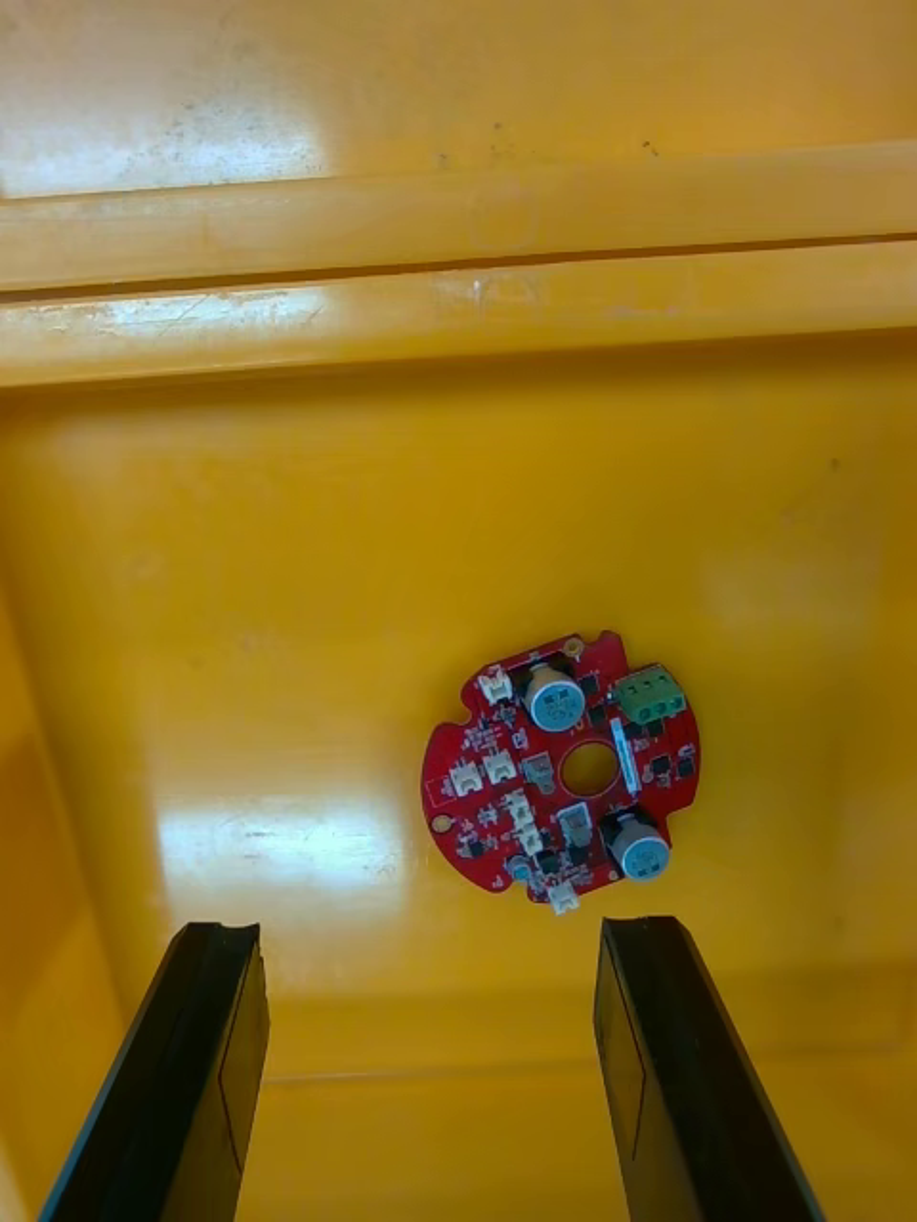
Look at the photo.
Q: Looking at the round red circuit board located at (501, 795), how wide is it (centimetres)?
A: 9.0 centimetres
